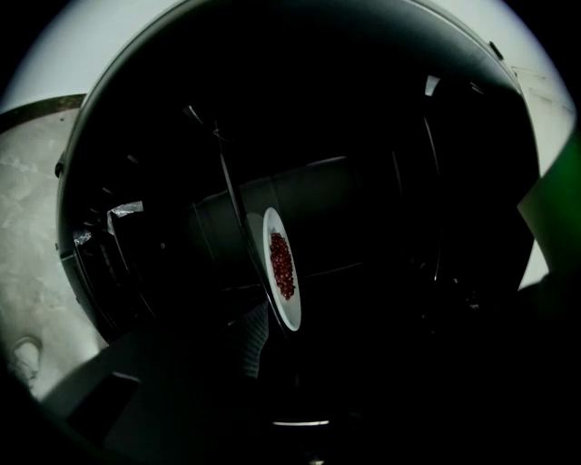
- What is the distance between the camera and point [279, 173] in meters?
- 0.33 m.
- Compute the depth of point [239, 242] in camera coordinates. Measure in meters.
- 0.39 m.
- How far is point [326, 179] away from point [269, 203] in meters?
- 0.16 m.
- Work out how far point [326, 179] is from the camera's viewpoint. Measure in meters.
- 0.33 m.
- What distance separates point [350, 266] from the camera in meters?
- 0.39 m.
